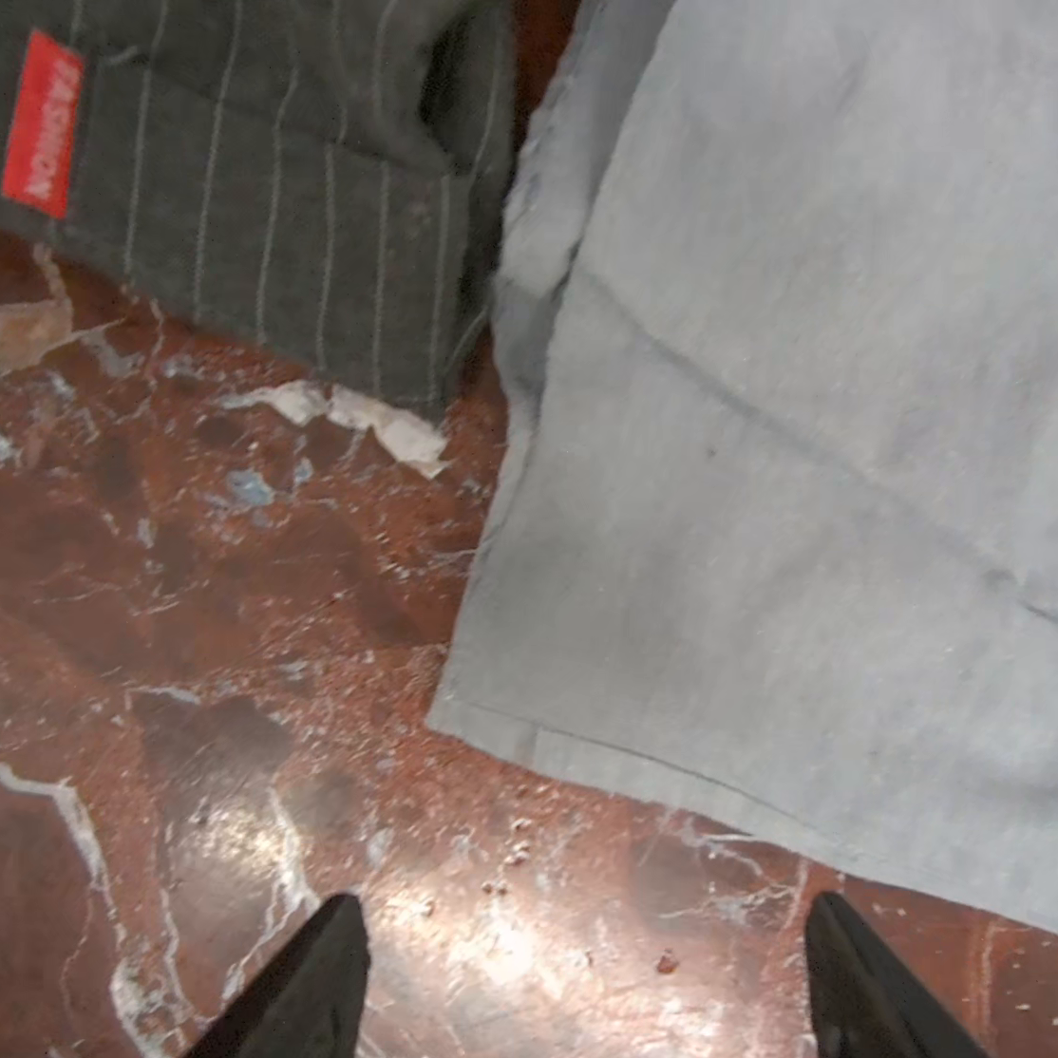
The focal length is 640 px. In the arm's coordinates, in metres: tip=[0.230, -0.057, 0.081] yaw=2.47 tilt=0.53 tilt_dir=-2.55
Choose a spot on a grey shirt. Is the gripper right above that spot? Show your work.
Grey shirt: at (961, 395)
Spot straight below the gripper: (528, 785)
Error right in the image ≈ 0.121 m
Error up in the image ≈ 0.100 m
Image right, in the arm's axes = (cos(yaw), sin(yaw)) = (cos(2.47), sin(2.47)) = (-0.783, 0.622)
Image up, in the arm's axes = (-sin(yaw), cos(yaw)) = (-0.622, -0.783)
Move = error right × image right + error up × image up = 0.121 × (-0.783, 0.622) + 0.100 × (-0.622, -0.783) = (-0.157, -0.003) m
New position = tip + move = (0.230, -0.057) + (-0.157, -0.003) = (0.073, -0.060) m
Length of the move = √((-0.157)² + (-0.003)²) = 0.157 m
Lined up (within 0.02 m)? 0.157 ≥ 0.02, so no
